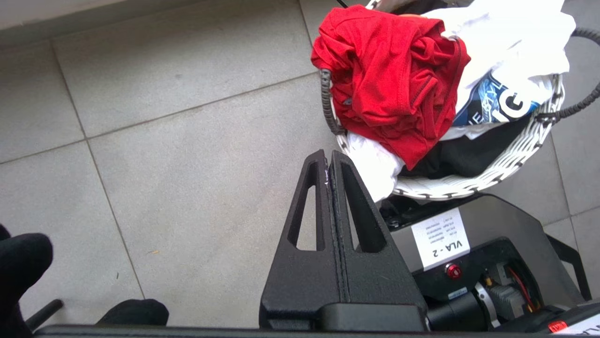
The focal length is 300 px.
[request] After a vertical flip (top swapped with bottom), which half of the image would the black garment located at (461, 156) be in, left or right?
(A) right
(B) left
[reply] (A) right
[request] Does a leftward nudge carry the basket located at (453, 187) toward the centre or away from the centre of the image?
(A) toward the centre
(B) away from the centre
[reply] (A) toward the centre
